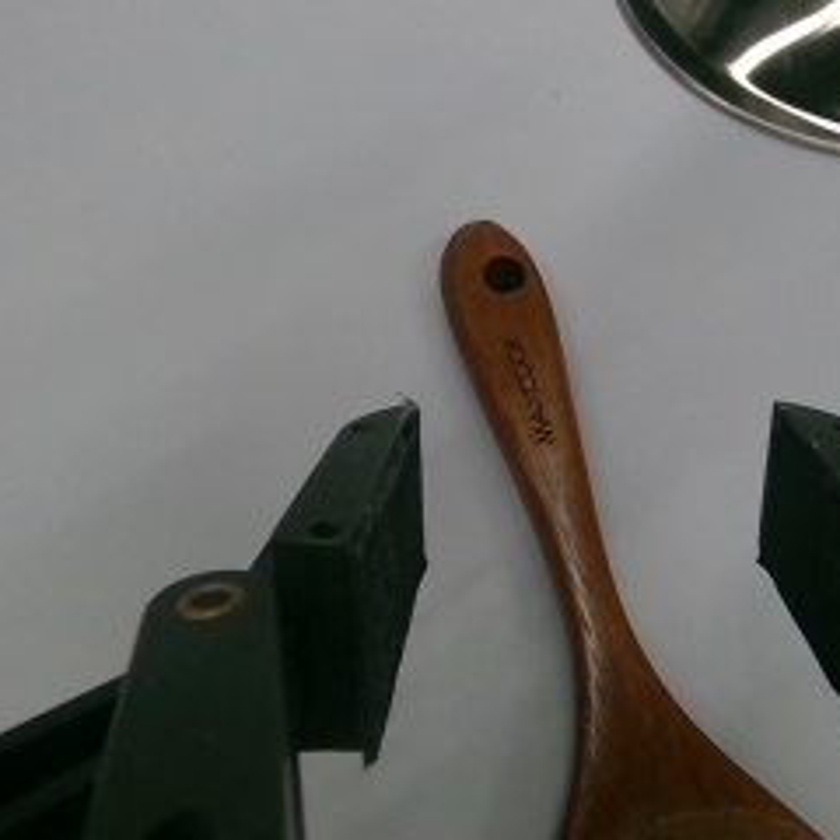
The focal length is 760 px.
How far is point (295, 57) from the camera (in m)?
0.211
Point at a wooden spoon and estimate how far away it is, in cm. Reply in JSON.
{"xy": [659, 789], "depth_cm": 13.1}
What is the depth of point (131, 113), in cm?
20.1
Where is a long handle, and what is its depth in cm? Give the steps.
Pixel: (495, 299)
Edges: (474, 222), (601, 669)
Size in pixels = √((601 − 474)² + (669 − 222)²) = 465 px
Actual size ≈ 10.0 cm
Depth = focal length × actual size / size in pixels = 760 × 10.0 / 465 = 16.3 cm
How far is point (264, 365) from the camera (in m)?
0.173
